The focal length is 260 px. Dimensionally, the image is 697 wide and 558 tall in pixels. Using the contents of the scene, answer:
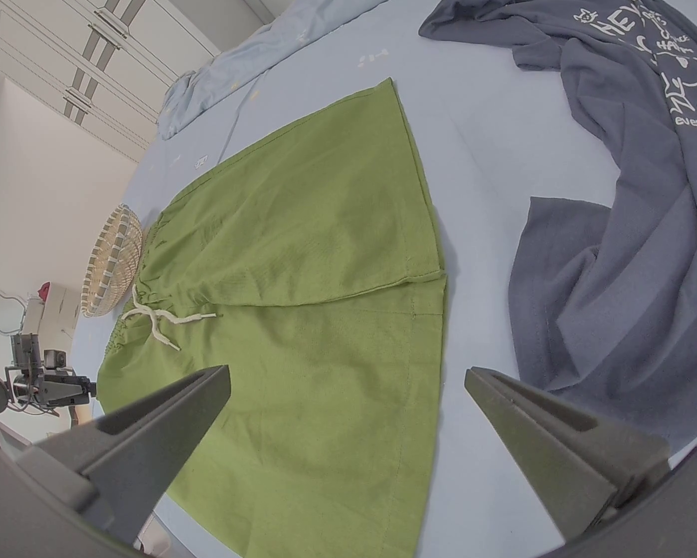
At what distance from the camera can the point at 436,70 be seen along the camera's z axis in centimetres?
23.0

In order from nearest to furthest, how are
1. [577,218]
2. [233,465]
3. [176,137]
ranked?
[577,218], [233,465], [176,137]

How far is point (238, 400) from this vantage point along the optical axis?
0.220m

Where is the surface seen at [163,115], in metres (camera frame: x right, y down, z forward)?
(-0.766, -0.650, 0.781)

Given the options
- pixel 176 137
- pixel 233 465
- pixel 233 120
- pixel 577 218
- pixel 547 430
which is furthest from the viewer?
pixel 176 137

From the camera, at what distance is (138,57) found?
0.788m

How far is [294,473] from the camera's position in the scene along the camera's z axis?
0.172 m

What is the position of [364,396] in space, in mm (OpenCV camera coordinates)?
(11, 80, 170)

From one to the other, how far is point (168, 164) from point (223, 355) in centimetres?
66.8

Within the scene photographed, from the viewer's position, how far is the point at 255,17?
96.5 centimetres

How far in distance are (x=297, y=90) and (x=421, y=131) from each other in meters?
0.277

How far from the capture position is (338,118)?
0.859ft

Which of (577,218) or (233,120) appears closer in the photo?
(577,218)

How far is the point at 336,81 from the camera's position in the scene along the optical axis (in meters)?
0.315

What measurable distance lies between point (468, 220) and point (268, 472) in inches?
9.84

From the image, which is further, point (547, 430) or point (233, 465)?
point (233, 465)

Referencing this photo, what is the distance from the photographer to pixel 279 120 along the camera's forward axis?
0.351m

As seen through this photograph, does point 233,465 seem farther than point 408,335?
Yes

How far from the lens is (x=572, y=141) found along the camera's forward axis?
0.476 feet

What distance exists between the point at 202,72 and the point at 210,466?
1.161 m

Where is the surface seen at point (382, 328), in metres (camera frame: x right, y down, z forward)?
(0.023, 0.034, 0.176)

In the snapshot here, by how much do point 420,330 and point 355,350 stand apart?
0.048 meters

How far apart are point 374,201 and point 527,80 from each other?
19.9cm
